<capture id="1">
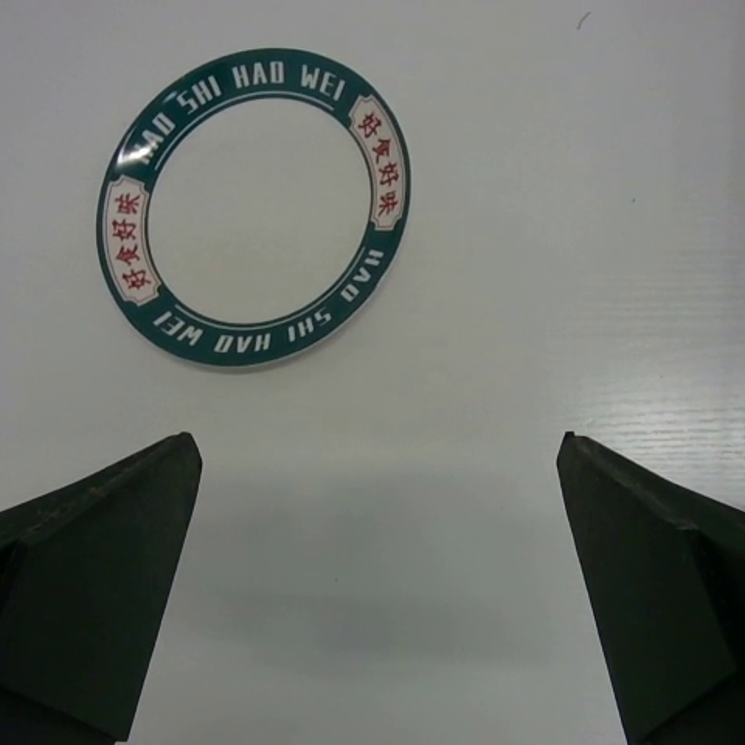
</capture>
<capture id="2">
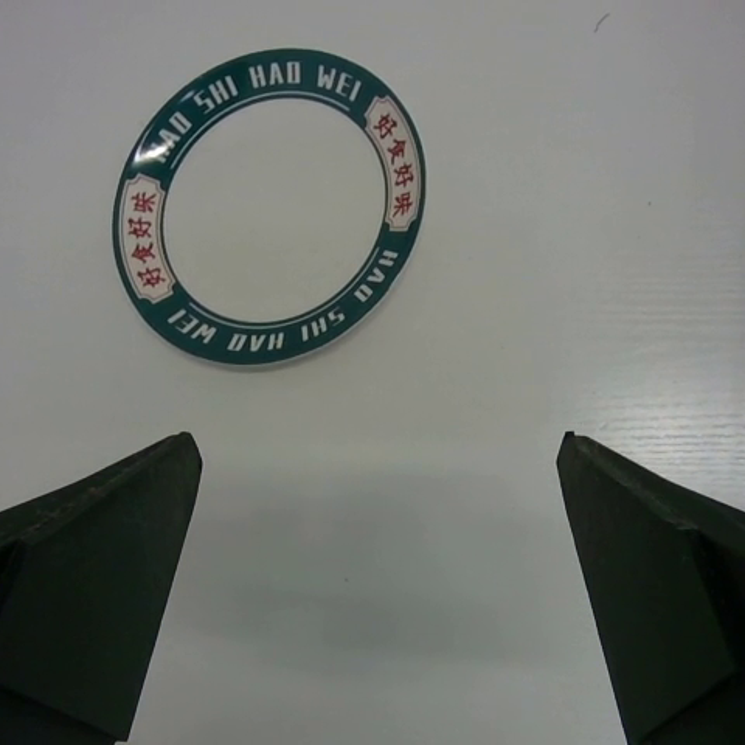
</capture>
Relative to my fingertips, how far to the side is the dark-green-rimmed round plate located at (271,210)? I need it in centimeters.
Best guess: 6.6 cm to the left.
